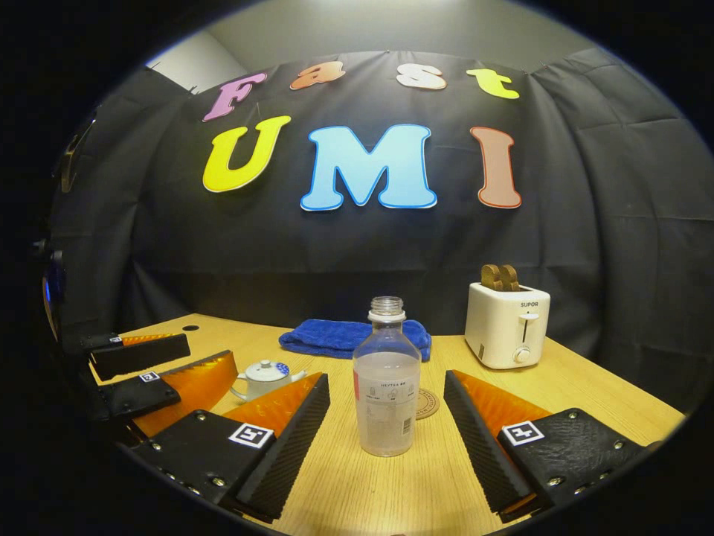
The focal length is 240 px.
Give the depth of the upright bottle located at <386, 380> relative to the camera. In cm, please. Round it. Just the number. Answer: 16
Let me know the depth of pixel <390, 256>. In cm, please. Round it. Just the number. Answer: 57
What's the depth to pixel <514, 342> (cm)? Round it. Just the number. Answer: 32
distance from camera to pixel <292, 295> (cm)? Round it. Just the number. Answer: 62
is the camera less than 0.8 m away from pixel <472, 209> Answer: yep
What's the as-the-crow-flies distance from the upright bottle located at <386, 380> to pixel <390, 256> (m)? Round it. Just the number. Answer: 0.44
